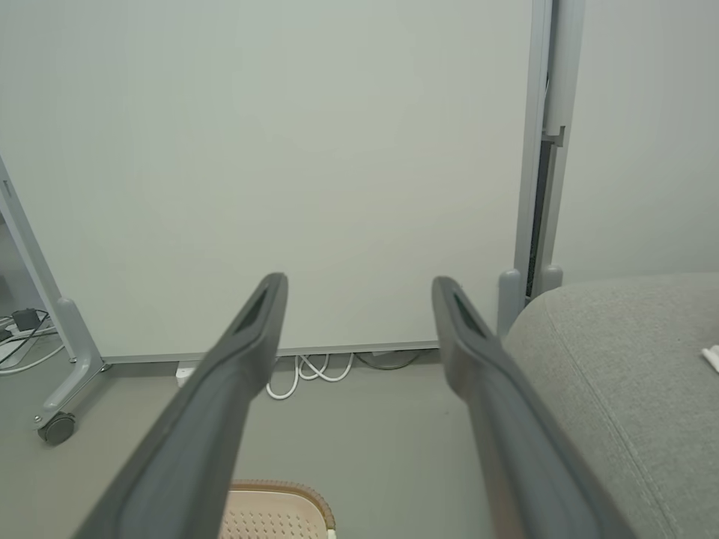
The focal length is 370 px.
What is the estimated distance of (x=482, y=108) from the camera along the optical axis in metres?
0.589

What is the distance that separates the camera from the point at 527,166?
0.626 meters

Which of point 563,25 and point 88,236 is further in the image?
point 88,236

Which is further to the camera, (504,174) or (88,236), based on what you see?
(88,236)

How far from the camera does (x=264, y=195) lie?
67.2 centimetres

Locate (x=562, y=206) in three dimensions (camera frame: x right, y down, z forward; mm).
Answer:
(366, -114, 656)

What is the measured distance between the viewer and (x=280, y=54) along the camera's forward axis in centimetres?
57.0

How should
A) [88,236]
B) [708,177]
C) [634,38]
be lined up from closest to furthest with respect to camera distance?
[634,38] < [708,177] < [88,236]

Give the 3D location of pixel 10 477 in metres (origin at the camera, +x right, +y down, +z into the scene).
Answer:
(-0.668, 0.398, 0.669)

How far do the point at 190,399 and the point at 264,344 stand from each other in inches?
0.75

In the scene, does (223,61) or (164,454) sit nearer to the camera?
(164,454)

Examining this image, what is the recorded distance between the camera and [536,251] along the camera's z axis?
2.322ft

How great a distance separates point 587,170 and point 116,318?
0.997m

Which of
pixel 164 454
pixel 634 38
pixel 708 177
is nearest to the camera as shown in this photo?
pixel 164 454

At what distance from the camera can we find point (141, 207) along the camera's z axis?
694 mm

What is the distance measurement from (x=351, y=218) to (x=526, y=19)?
41.3cm

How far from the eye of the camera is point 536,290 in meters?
0.733

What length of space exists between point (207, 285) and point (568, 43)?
772 millimetres

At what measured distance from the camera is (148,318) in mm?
806

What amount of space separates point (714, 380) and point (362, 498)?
0.501 m

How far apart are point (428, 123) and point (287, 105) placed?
23.3cm

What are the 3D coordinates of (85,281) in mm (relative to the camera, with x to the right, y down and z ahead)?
(-585, 25, 774)

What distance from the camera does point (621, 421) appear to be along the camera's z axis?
270mm
